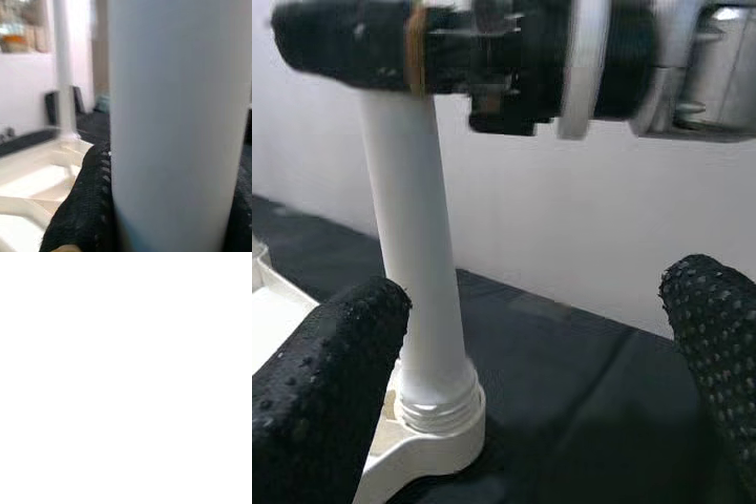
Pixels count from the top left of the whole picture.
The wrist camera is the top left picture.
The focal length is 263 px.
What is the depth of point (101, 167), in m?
0.07
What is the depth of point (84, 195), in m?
0.06
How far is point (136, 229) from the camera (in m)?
0.06
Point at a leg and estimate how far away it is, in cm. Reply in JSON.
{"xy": [183, 143], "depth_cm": 5.4}
